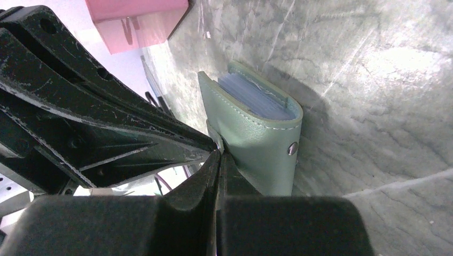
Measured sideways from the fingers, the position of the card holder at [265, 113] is 2.2 centimetres to the right.
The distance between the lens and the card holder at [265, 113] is 11.2 centimetres.
